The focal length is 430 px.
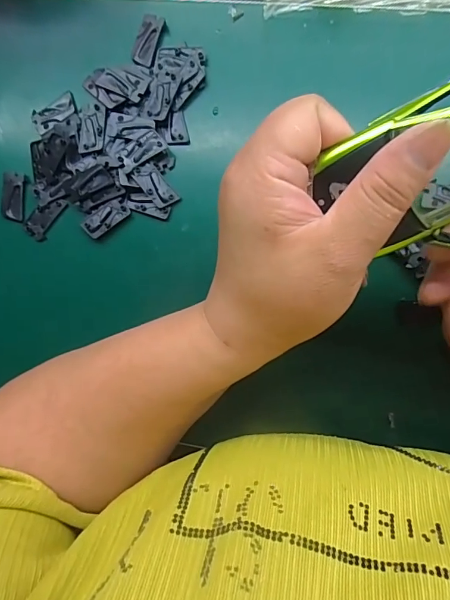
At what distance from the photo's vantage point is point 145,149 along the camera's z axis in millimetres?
289

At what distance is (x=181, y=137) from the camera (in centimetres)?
29.2

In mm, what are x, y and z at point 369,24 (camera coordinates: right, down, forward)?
(93, -176, 274)

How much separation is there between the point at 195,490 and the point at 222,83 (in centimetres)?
25.1

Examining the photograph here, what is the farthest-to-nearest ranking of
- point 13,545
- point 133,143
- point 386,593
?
point 133,143
point 13,545
point 386,593

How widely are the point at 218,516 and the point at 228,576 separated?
29 millimetres

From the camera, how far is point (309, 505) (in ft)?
0.597

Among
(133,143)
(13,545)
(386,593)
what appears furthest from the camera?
(133,143)

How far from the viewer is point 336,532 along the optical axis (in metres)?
0.174

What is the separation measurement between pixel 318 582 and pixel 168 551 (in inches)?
2.26

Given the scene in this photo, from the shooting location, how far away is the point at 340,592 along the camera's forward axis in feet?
0.522

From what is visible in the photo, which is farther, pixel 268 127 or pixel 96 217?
pixel 96 217

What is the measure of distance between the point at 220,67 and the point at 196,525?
274 millimetres

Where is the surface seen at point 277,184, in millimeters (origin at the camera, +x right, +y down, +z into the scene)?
(21, -45, 168)

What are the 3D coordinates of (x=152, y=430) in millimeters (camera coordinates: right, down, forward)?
(-37, 67, 222)

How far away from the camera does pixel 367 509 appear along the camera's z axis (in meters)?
0.183

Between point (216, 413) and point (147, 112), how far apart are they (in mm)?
213

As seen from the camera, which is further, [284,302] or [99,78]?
[99,78]

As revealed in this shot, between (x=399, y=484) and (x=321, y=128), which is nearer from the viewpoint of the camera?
(x=321, y=128)

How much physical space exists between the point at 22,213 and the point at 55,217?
0.025 metres

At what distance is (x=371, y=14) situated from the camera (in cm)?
27.5

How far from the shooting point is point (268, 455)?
0.208 metres

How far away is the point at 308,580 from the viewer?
0.523ft
